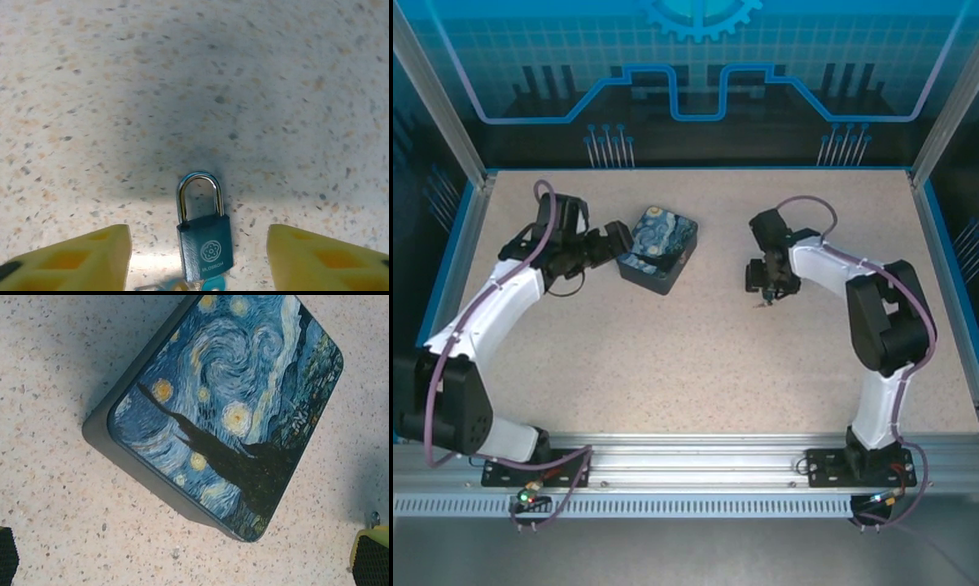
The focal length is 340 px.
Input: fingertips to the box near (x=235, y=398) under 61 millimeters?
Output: no
